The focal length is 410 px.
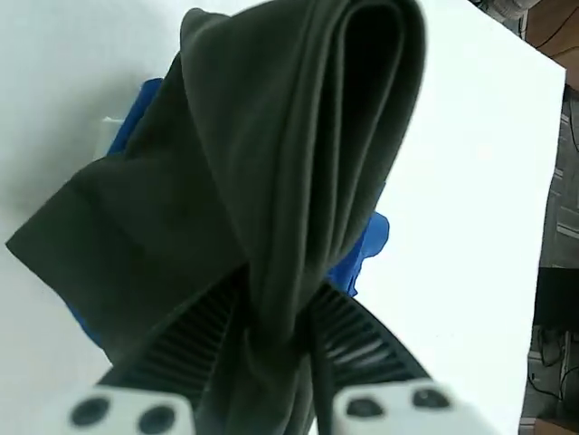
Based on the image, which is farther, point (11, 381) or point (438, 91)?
point (438, 91)

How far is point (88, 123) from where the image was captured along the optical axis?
238 millimetres

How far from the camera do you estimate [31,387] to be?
0.710 ft

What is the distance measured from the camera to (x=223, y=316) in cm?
10.4

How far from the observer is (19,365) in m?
0.215

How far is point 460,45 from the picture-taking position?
1.216 feet

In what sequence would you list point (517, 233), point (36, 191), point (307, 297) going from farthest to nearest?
1. point (517, 233)
2. point (36, 191)
3. point (307, 297)

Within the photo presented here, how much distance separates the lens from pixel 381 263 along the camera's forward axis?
1.046ft

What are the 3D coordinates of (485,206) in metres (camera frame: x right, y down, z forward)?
(0.171, -0.010, 0.373)

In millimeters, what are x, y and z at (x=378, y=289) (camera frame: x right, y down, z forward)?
(63, 56, 316)

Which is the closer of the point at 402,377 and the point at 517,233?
the point at 402,377

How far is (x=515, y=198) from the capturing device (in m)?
0.390

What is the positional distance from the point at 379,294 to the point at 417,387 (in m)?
0.243

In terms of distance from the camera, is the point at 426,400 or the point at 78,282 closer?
the point at 426,400

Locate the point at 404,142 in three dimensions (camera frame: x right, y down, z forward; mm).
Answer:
(89, -62, 337)

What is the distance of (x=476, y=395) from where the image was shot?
1.153ft

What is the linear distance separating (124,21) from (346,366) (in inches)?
9.86

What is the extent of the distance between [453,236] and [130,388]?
0.321 metres

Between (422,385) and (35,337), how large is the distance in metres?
0.219

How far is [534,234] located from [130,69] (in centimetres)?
38.0

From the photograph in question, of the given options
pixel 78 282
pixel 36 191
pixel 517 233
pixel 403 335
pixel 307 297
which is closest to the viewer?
pixel 307 297

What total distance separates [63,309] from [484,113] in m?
0.369

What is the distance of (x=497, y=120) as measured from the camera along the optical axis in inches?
15.20
